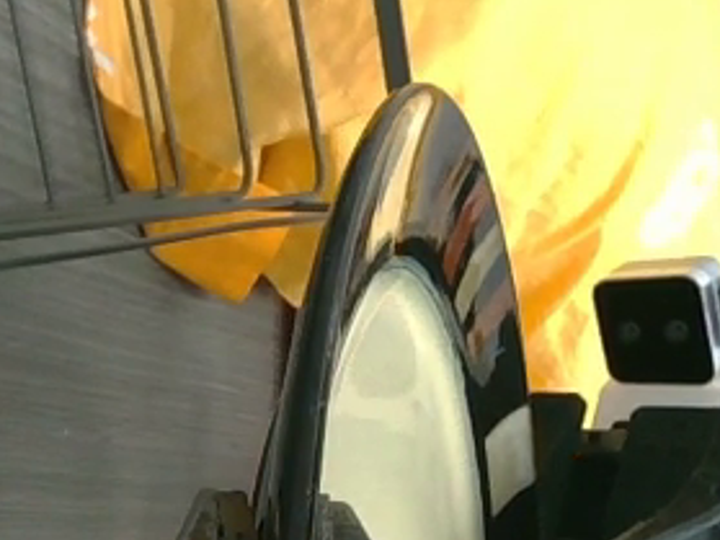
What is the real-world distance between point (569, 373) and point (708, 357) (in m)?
0.366

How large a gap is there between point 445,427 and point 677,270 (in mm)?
143

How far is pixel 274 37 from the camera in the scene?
0.416 meters

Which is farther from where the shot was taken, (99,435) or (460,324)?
(99,435)

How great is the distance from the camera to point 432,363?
9.56 inches

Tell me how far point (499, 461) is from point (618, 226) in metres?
0.381

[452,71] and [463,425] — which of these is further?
[452,71]

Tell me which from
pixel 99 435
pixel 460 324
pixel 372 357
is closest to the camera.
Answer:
pixel 372 357

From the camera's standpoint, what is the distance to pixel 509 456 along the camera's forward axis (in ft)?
0.951

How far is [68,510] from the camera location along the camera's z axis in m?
0.346

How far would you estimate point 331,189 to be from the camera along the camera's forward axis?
0.417 m

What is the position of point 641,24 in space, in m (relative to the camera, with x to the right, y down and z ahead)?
(0.150, -0.130, 0.568)

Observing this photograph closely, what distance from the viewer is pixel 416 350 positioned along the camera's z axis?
23.3 cm

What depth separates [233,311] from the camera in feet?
1.530

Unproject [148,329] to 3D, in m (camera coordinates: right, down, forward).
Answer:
(-0.085, 0.024, 0.404)

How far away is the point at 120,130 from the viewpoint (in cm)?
39.8

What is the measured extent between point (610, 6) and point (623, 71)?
40 millimetres

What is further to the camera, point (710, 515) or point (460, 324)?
point (710, 515)

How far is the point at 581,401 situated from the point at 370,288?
181 millimetres

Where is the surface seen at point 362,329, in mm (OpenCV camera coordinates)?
(0, 12, 198)

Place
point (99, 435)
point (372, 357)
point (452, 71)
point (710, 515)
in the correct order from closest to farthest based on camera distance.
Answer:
1. point (372, 357)
2. point (710, 515)
3. point (99, 435)
4. point (452, 71)

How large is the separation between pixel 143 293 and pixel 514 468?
17.8cm

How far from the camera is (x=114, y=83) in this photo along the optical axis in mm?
395
